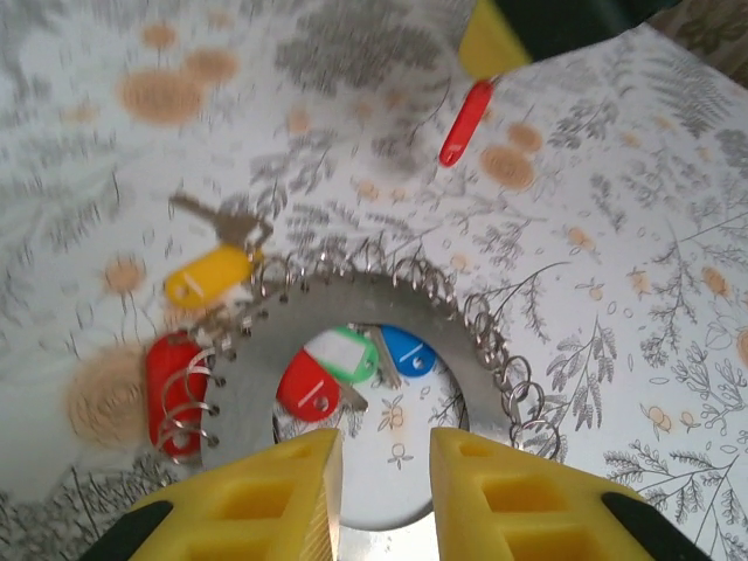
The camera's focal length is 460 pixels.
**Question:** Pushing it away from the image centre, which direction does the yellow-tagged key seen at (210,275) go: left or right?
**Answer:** Left.

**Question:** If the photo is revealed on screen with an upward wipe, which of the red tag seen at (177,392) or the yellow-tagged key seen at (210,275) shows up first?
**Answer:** The red tag.

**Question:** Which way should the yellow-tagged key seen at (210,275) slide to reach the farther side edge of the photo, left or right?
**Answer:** Right.

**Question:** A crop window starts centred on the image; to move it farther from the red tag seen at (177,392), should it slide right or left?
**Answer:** Right.

